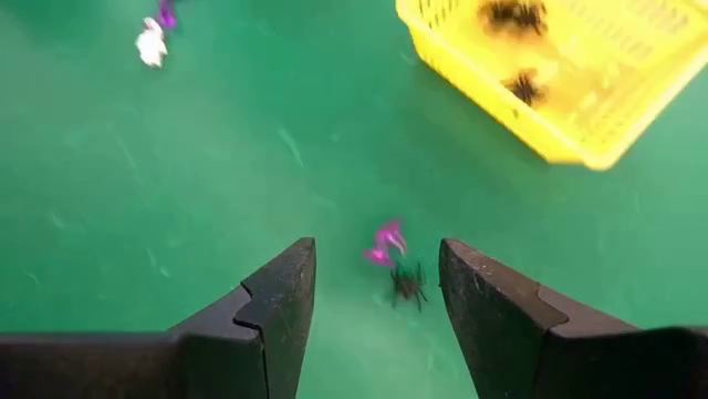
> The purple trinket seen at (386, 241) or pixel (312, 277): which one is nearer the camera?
Going with pixel (312, 277).
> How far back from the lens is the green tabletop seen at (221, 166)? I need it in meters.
0.28 m or so.
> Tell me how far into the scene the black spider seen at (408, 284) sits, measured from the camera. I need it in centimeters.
Looks like 25 cm.
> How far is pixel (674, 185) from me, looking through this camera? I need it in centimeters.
24 cm.
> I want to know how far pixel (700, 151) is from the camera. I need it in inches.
The camera is 9 in from pixel (700, 151).
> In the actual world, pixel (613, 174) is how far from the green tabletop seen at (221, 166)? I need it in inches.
11 in
